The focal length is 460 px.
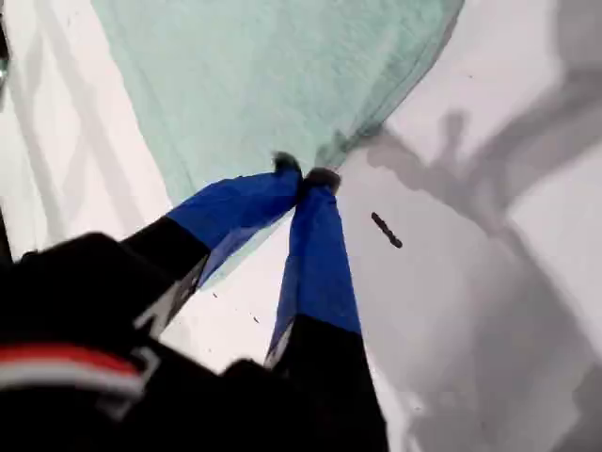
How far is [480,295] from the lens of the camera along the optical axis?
0.465 feet

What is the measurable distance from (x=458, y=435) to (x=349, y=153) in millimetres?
104

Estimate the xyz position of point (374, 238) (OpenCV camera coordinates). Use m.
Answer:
(0.028, 0.005, 0.168)

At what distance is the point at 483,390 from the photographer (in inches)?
5.75

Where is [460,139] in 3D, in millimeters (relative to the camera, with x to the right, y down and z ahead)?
(49, -26, 139)

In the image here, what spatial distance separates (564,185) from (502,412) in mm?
72

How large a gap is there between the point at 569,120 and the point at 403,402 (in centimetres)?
11.0

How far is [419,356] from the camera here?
0.529 ft

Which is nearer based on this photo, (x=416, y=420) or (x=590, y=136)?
(x=590, y=136)

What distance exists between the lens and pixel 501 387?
14.1cm

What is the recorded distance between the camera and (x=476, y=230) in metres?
0.14

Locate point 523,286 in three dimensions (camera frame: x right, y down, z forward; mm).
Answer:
(64, 17, 132)

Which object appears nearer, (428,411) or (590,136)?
(590,136)

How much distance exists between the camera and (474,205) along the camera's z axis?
0.14m

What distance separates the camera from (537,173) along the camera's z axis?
0.12m

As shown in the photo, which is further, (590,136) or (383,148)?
(383,148)

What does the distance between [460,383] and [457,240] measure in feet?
0.16

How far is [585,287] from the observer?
0.12 meters

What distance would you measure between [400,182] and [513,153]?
0.04 m

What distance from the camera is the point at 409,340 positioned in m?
0.16

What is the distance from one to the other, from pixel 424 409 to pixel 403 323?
3.1cm
